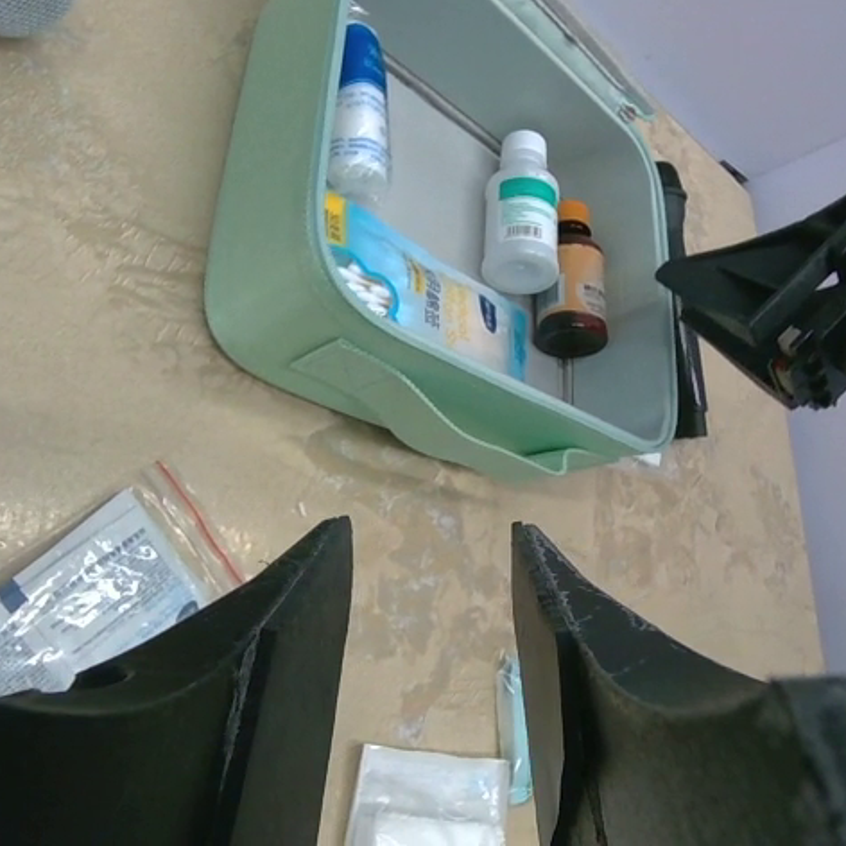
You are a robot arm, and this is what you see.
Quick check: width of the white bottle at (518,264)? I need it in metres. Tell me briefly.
The white bottle at (518,264): about 0.040 m.
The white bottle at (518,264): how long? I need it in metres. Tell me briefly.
It's 0.105 m long.
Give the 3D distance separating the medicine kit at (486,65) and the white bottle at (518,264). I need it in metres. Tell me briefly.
approx 0.117 m
